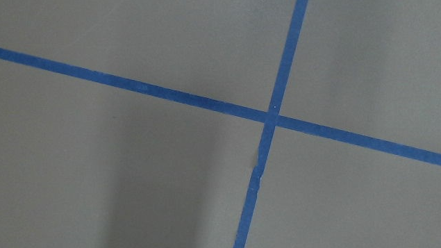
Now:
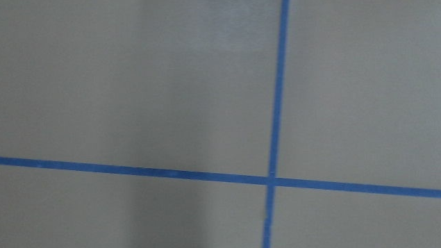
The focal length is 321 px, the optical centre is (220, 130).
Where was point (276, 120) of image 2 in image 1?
[293, 36]
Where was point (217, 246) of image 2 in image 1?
[186, 190]
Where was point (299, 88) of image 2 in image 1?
out of view
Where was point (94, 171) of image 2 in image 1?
[41, 69]
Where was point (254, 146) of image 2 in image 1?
[257, 68]
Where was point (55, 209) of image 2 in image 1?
out of view
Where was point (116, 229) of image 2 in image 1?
[61, 148]
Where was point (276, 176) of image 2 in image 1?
[278, 113]
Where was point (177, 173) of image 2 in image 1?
[148, 88]
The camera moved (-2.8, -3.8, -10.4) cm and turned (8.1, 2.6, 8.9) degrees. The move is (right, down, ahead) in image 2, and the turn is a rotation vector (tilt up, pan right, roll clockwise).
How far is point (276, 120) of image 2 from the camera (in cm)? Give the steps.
Match in image 1: (293, 36)
Lens distortion: small
Without the rotation = (293, 36) rotated by (-8.1, -2.6, -8.9) degrees = (264, 75)
Shift in y = 75 - 120 = -45 px
Pixels from centre = 75 - 130 = -55 px
Depth = (focal length * move down - pixels from centre * move ahead) / shift = (321 * (-3.8) - (-55) * (-10.4)) / (-45) = (-1219.8 - 572) / (-45) = -1791.8 / (-45) = 39.8 cm
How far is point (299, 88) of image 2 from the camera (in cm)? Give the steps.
Match in image 1: out of view, so can't triangulate
Depth ≈ 40.5 cm
